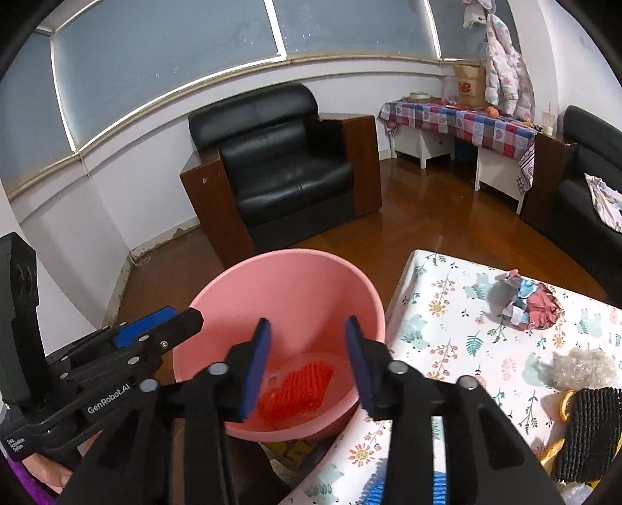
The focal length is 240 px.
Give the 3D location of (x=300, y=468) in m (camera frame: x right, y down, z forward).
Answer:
(-0.015, 0.324, 0.277)

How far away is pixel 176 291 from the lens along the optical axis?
1.13m

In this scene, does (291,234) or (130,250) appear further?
(130,250)

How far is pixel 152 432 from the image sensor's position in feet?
0.15

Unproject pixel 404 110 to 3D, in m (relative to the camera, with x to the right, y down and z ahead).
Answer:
(0.719, -1.171, 1.441)

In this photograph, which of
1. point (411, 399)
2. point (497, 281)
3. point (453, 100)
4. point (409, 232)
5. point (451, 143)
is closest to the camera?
point (411, 399)

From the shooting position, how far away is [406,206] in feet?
4.22

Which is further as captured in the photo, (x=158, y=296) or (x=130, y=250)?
(x=130, y=250)

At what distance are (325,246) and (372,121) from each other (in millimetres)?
642

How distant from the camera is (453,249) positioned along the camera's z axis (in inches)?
37.64

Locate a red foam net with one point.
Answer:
(299,389)

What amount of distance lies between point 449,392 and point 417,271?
21.5 cm

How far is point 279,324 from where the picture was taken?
35.7 centimetres

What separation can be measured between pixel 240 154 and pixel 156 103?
710 mm

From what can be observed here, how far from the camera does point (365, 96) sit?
1510mm

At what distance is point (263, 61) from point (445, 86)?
1369 millimetres

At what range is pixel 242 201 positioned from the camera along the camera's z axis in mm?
954

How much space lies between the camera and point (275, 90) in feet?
3.93
